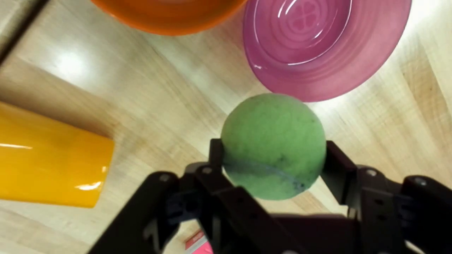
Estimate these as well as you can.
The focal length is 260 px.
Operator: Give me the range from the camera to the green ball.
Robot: 129 mm
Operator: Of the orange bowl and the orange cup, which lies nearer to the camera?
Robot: The orange bowl
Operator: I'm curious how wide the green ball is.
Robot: 56 mm
